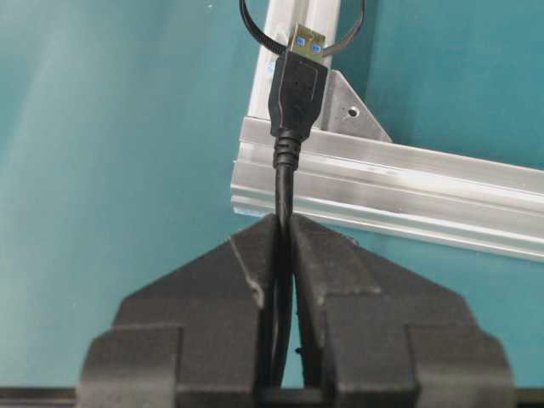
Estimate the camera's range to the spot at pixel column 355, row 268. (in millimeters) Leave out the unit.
108
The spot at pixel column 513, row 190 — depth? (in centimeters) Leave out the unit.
21.6
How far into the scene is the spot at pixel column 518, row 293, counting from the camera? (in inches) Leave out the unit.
9.1
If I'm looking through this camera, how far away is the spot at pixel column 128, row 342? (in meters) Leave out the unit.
0.081
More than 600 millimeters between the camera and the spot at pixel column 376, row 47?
No
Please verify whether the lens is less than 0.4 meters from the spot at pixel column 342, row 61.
Yes
